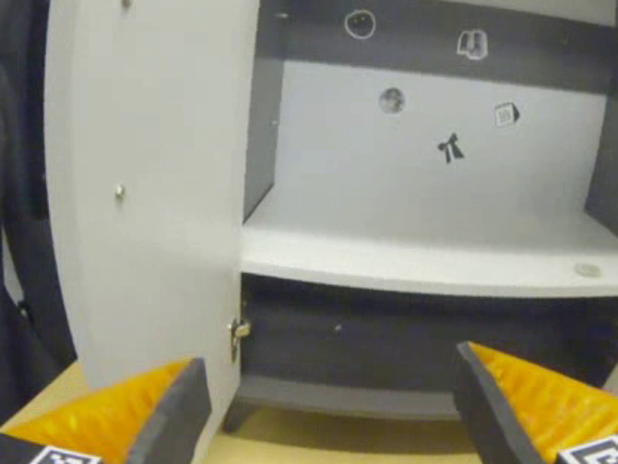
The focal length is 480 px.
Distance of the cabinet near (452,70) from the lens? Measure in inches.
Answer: Approximately 25.4 in
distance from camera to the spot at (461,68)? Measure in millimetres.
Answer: Approximately 642 mm
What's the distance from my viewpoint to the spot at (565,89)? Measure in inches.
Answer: Approximately 25.3 in
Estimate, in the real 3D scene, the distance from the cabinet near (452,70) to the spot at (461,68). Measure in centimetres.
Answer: Approximately 1.4 cm
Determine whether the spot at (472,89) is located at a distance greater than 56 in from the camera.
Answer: No
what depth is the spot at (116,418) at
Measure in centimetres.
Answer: Approximately 11.5 cm
